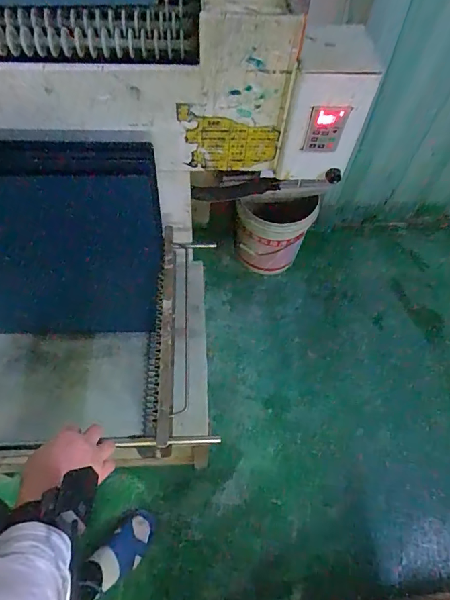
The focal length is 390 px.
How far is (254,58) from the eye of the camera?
55.6 centimetres

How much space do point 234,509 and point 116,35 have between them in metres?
1.161

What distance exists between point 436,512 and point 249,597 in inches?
23.90

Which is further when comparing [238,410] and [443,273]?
[443,273]

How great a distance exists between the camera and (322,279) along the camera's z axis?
1.445m

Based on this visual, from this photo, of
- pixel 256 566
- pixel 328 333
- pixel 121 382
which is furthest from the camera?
pixel 328 333

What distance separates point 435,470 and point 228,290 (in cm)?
88.5

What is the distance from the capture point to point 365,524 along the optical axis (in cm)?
113.8

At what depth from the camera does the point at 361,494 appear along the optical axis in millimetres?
1185

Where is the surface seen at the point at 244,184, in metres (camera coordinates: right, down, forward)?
(0.043, -0.262, 0.892)

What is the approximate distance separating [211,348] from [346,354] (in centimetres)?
47.1

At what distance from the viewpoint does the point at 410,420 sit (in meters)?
1.279

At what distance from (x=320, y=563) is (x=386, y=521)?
24.6cm

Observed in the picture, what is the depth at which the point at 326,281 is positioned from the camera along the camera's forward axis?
144.6cm

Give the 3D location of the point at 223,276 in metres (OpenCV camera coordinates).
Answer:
(-0.006, -0.088, 1.489)

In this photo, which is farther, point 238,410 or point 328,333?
point 328,333

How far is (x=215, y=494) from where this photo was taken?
1.155 metres

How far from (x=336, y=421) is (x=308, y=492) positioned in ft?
0.793

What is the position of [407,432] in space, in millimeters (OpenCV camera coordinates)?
(585, 425, 1264)

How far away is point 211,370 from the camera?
131.0 cm

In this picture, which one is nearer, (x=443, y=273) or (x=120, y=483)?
(x=120, y=483)

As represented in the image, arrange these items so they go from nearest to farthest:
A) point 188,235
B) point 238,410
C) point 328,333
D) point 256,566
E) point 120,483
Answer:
1. point 188,235
2. point 256,566
3. point 120,483
4. point 238,410
5. point 328,333

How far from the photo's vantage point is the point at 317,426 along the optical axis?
4.144 feet
